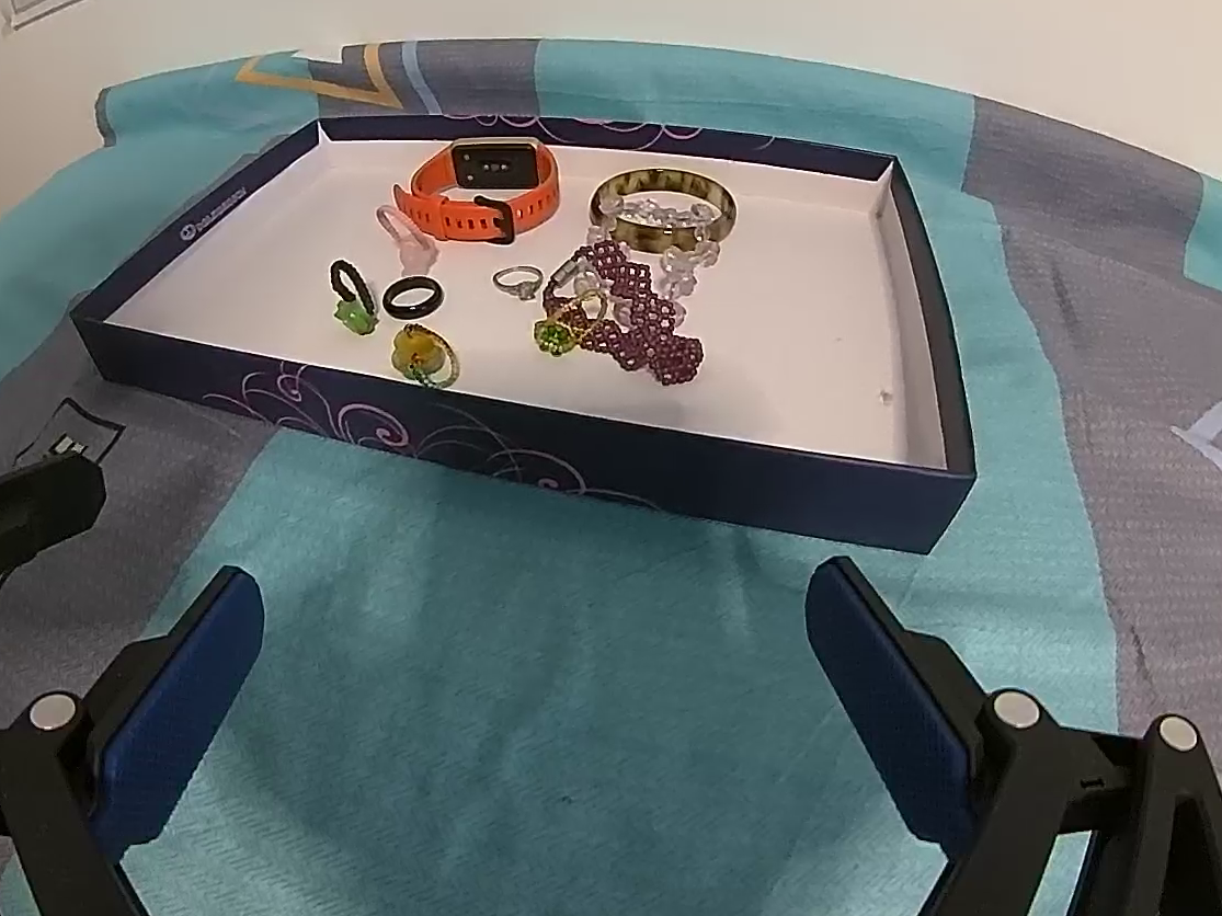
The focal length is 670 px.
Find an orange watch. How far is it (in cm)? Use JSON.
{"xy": [524, 168], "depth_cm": 29.8}
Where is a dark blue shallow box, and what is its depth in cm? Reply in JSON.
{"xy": [670, 469], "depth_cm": 15.7}
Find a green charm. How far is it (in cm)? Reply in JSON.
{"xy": [555, 335], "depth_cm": 22.0}
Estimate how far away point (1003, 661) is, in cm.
12.2
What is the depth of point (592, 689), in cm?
13.6
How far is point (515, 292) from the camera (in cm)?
24.3
